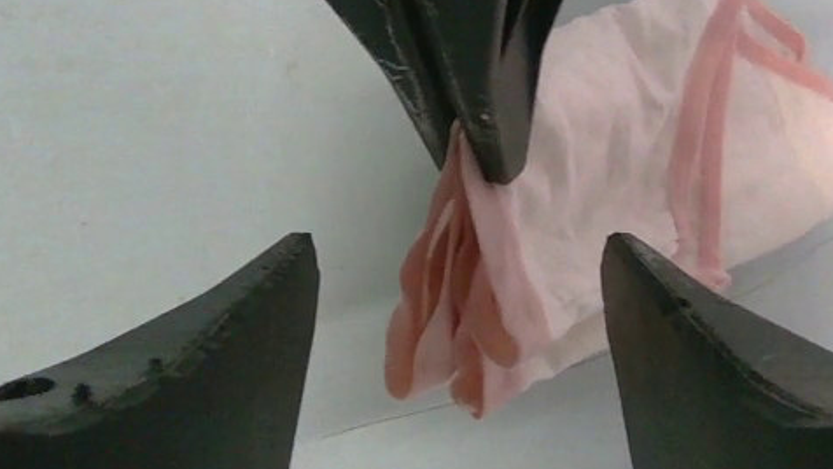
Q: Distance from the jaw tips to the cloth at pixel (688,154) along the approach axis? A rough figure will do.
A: 3 in along the approach axis.
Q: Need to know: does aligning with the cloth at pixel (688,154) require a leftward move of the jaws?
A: No
